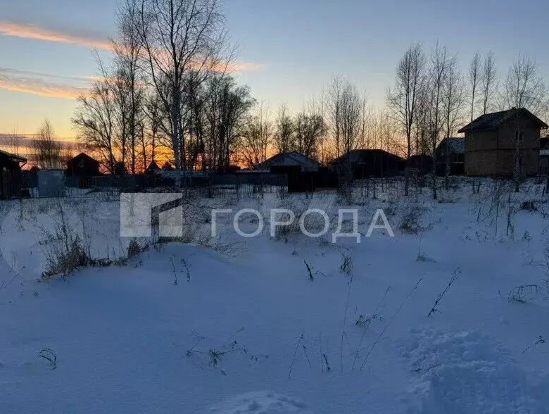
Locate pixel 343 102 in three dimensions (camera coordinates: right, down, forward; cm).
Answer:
(413, -632, 2395)

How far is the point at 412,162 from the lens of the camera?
43102 mm

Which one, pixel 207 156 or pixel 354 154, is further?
pixel 207 156

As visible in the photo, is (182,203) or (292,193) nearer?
(182,203)

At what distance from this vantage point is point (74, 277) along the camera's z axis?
16.6 ft

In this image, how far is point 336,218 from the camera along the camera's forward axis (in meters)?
12.7

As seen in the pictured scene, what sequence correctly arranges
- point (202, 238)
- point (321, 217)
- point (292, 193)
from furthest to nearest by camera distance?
point (292, 193), point (321, 217), point (202, 238)

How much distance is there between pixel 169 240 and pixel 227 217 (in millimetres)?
6459

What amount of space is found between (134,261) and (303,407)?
3957 mm

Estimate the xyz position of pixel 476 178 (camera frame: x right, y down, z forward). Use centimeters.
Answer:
(1490, -209, 2955)

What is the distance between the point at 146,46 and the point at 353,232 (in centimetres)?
781

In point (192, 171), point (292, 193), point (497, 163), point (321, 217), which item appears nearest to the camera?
point (321, 217)

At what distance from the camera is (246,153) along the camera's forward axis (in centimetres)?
4952

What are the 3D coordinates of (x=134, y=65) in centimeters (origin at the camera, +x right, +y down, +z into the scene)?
(-438, -443, 1210)

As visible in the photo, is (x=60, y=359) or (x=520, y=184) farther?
(x=520, y=184)

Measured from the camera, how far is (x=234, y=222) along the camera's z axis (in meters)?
12.6

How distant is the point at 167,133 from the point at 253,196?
12779 mm

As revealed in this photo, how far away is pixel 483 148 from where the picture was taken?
3264cm

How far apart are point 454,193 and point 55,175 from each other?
92.9 ft

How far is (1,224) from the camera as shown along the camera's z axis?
436 inches

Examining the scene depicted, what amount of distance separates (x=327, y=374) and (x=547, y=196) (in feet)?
55.9

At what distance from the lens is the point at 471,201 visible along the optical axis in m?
17.2

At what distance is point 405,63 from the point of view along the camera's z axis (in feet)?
70.4
